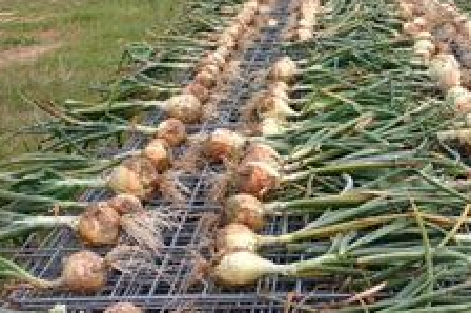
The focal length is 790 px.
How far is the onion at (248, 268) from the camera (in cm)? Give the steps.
Edge pixels: (212, 267), (278, 267)
Physical size ≈ 17.3 cm
Size in pixels = 278 - 212 = 66 px
Distance = focal length × physical size / size in pixels = 790 × 17.3 / 66 = 207.1 cm
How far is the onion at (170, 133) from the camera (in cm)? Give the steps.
Edge pixels: (155, 132), (186, 132)
Physical size ≈ 12.5 cm
Size in pixels = 186 - 155 = 31 px
Distance = focal length × physical size / size in pixels = 790 × 12.5 / 31 = 318.5 cm
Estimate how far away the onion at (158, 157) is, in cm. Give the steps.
Edge pixels: (147, 142), (169, 165)
Physical size ≈ 11.6 cm
Size in pixels = √((169 - 147)² + (165 - 142)²) = 32 px
Distance = focal length × physical size / size in pixels = 790 × 11.6 / 32 = 286.4 cm
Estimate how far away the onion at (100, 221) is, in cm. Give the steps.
Edge pixels: (98, 202), (97, 247)
Physical size ≈ 13.0 cm
Size in pixels = √((98 - 97)² + (247 - 202)²) = 45 px
Distance = focal length × physical size / size in pixels = 790 × 13.0 / 45 = 228.2 cm
